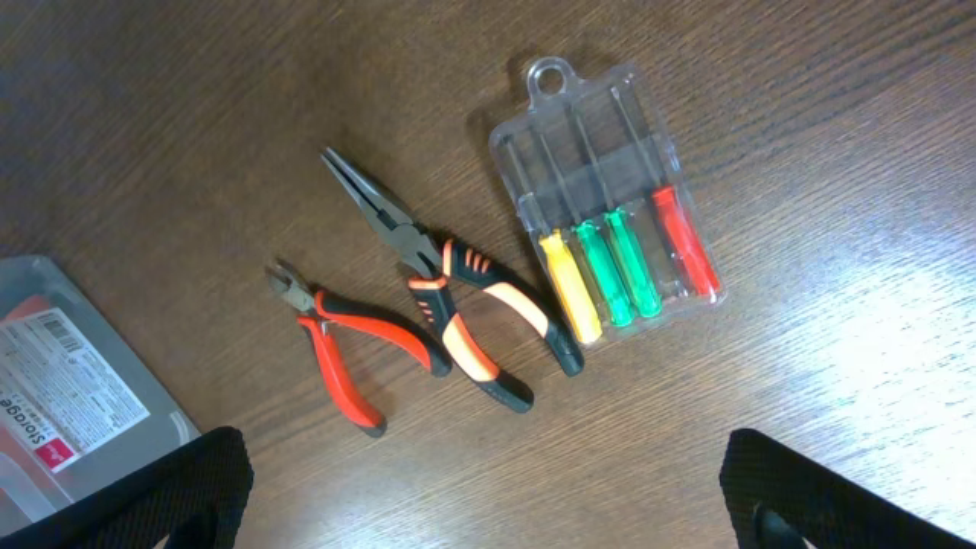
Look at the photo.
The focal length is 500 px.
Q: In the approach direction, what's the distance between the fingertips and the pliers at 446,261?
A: 0.151 m
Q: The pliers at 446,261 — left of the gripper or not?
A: Yes
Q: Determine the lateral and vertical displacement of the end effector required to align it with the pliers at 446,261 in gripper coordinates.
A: Left 0.019 m, down 0.025 m
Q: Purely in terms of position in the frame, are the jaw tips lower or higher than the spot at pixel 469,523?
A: Higher
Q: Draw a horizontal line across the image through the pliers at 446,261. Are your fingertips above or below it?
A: Below
